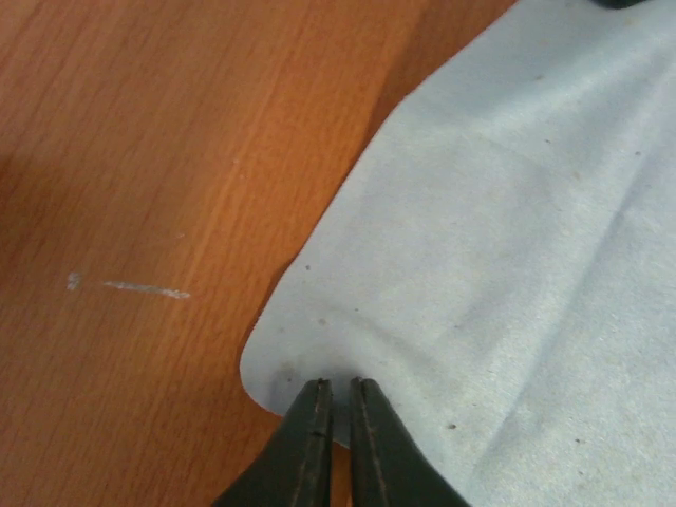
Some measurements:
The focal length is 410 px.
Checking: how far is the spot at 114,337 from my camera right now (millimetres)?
Approx. 104 millimetres
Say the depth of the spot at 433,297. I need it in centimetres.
Approx. 10.1 centimetres
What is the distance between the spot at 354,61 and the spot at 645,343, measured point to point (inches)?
Approx. 4.0 inches
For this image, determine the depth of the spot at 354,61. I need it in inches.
Approx. 4.4 inches
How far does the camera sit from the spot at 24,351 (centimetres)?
Approx. 10.5 centimetres
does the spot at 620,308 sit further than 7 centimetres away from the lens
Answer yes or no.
Yes
